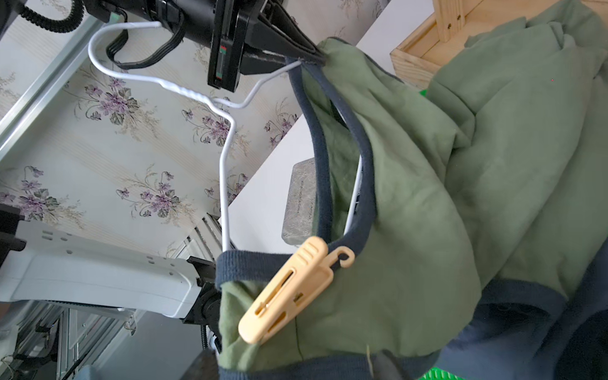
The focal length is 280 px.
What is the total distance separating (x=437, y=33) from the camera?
566 mm

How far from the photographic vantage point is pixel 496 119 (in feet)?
0.944

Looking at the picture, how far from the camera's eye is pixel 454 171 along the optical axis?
0.280m

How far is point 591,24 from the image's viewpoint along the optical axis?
14.06 inches

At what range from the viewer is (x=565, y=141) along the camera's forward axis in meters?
0.247

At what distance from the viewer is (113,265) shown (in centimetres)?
28.3

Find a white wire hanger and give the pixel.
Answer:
(224, 152)

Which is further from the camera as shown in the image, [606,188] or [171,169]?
[171,169]

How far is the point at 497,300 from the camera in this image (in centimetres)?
22.1

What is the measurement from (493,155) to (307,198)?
298mm

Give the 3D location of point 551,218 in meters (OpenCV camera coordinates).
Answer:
(0.201, 0.023, 0.235)

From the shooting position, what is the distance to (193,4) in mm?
233

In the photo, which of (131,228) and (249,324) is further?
(131,228)

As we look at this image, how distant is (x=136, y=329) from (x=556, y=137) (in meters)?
0.797

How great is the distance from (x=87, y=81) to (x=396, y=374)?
2.062 ft

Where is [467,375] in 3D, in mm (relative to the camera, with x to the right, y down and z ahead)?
(142, 151, 242)

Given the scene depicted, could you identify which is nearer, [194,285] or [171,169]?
[194,285]

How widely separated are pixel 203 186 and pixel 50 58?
1.133 ft
